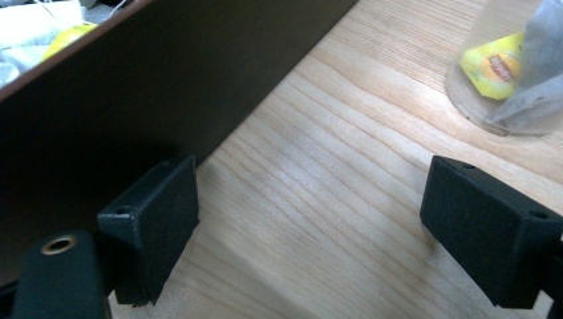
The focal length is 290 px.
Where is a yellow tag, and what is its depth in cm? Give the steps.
Location: (489, 63)
Edge pixels: (489, 43), (508, 96)
Apparent size = √((508 - 489)² + (96 - 43)²) = 56 px
Actual size ≈ 2.1 cm
Distance = focal length · actual size / apparent size = 290 · 2.1 / 56 = 10.9 cm
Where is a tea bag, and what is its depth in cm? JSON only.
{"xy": [530, 109], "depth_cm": 10.3}
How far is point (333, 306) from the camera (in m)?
0.088
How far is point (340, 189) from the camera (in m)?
0.105
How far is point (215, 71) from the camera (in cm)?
8.6
